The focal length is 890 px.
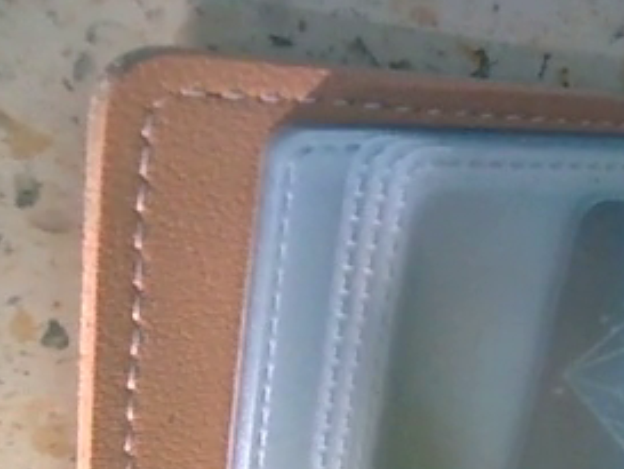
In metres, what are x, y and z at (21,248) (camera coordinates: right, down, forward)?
(-0.022, 0.001, 0.074)

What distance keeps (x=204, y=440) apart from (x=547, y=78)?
0.048 m

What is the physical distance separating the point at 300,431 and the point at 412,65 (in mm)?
34

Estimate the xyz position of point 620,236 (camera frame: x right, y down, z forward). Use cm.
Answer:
(2.9, 0.0, 8.2)

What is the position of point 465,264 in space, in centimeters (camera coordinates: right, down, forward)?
(1.3, 0.3, 7.6)

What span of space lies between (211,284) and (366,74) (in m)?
0.021

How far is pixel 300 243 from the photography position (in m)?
0.072

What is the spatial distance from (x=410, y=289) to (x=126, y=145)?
25mm

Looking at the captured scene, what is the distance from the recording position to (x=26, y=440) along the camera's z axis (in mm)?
79

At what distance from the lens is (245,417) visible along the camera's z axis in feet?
0.251

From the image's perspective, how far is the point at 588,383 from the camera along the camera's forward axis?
0.087 m

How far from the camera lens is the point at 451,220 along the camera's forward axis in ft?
0.243

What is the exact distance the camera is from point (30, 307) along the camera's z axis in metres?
0.075

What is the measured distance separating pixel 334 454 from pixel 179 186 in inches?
1.06

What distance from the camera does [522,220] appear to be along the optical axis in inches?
3.02

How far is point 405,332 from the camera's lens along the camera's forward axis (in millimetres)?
76

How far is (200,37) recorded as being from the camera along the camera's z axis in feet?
0.243
